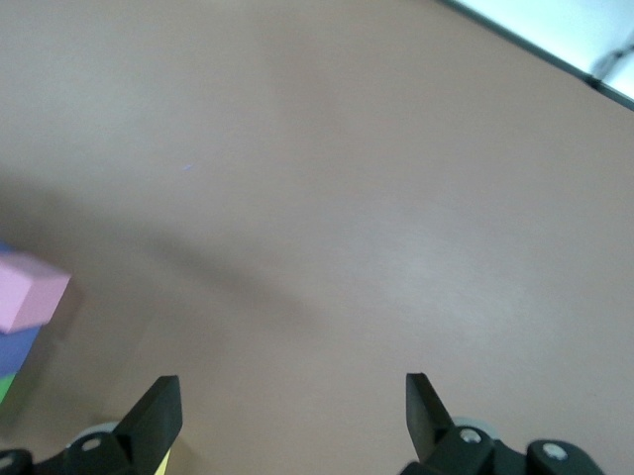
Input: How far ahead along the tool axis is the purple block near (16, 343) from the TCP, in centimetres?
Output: approximately 25.7 cm
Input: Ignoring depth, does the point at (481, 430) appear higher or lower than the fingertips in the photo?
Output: lower
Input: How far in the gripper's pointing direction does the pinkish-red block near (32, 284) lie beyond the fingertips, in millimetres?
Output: approximately 229 mm
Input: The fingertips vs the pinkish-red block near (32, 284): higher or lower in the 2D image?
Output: lower
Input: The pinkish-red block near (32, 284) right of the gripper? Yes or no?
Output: no
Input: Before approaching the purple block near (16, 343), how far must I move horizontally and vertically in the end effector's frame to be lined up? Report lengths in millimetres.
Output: left: 327 mm / down: 88 mm
